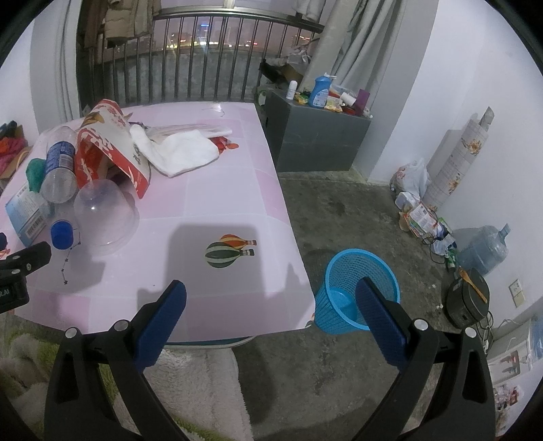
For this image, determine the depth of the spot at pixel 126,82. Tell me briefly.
Estimated at 1396 mm.
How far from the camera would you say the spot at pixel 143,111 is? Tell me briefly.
417 mm, roughly.
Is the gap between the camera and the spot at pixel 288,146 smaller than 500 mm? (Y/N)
N
